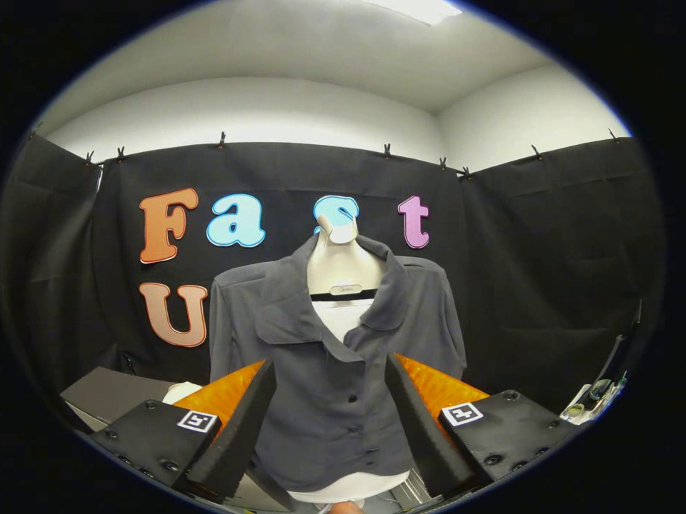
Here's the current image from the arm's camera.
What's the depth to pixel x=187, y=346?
Estimated at 72.8cm.

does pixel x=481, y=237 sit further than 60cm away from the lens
Yes.

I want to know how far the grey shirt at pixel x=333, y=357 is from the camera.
It's about 30.4cm away.

